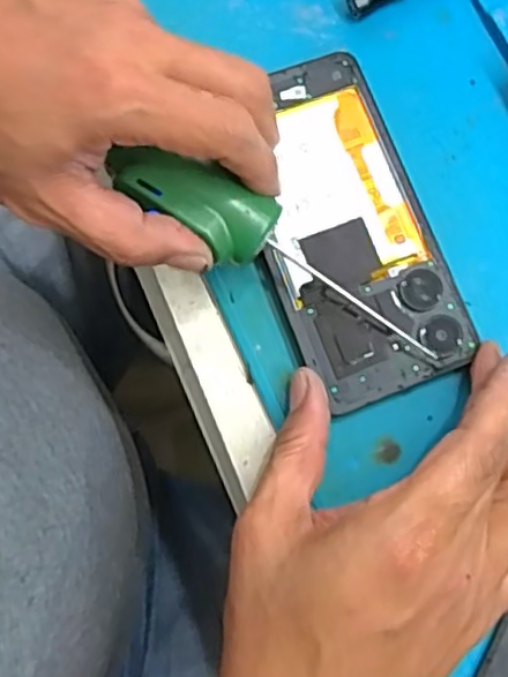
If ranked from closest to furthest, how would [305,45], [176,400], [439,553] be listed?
[439,553] → [305,45] → [176,400]

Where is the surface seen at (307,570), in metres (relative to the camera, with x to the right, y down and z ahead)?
(0.021, 0.078, 0.262)

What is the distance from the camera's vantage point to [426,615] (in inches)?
10.10

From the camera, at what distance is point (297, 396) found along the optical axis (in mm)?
316

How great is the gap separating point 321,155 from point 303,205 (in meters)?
0.028

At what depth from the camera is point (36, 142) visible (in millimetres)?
249

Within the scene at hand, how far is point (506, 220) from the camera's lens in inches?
13.06

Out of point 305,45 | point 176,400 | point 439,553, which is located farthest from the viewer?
point 176,400

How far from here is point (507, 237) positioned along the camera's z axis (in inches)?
13.02

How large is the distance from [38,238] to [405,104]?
0.979 ft

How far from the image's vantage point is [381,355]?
1.062 ft

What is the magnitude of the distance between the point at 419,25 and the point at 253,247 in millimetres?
157

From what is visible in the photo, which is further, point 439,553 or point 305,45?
point 305,45

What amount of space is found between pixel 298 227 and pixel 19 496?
0.160 m

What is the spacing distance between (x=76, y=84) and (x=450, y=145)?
0.183 metres

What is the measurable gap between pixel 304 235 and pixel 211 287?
1.95 inches

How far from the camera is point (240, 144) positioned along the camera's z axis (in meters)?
0.267

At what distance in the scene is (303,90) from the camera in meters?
0.347

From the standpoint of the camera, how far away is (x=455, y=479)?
0.258 m

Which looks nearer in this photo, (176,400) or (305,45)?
(305,45)

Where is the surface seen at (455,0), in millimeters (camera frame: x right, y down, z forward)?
(105, -178, 349)

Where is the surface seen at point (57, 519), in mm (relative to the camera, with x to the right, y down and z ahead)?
(-77, 72, 328)
